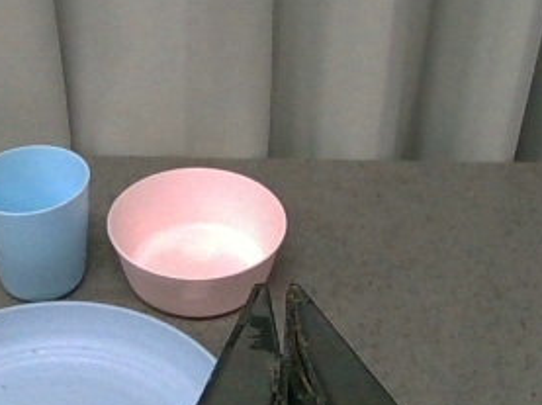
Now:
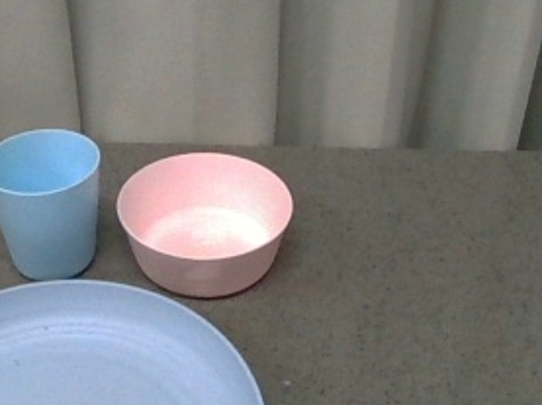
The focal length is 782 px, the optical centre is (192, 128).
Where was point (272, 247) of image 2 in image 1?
[266, 265]
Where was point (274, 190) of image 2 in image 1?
[268, 206]
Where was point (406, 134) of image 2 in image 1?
[401, 145]
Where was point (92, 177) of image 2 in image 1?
[82, 194]
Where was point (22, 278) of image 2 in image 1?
[10, 299]
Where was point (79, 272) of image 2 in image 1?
[68, 292]
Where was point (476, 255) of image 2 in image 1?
[474, 271]
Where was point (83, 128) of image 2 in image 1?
[72, 140]
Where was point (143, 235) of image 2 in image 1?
[134, 254]
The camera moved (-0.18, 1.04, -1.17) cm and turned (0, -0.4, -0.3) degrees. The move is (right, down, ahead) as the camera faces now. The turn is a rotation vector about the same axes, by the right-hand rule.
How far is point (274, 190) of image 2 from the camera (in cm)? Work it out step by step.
Match in image 1: (268, 206)
Lens distortion: small
With the camera's turn undone = (268, 206) rotated by (0, 0.4, 0.3) degrees = (273, 206)
Parallax in y = 206 - 190 = 16 px
Pixels from centre = 206 - 128 = 78 px
Depth = (focal length * move down - pixels from centre * move ahead) / parallax = (782 * 1.04 - 78 * (-1.17)) / 16 = (813.28 - (-91.26)) / 16 = 904.54 / 16 = 56.5 cm
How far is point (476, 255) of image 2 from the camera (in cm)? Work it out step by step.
Match in image 1: (474, 271)
Lens distortion: small
With the camera's turn undone = (474, 271) rotated by (0, 0.4, 0.3) degrees = (479, 273)
Parallax in y = 273 - 255 = 18 px
Pixels from centre = 273 - 128 = 145 px
Depth = (focal length * move down - pixels from centre * move ahead) / parallax = (782 * 1.04 - 145 * (-1.17)) / 18 = (813.28 - (-169.65)) / 18 = 982.93 / 18 = 54.6 cm
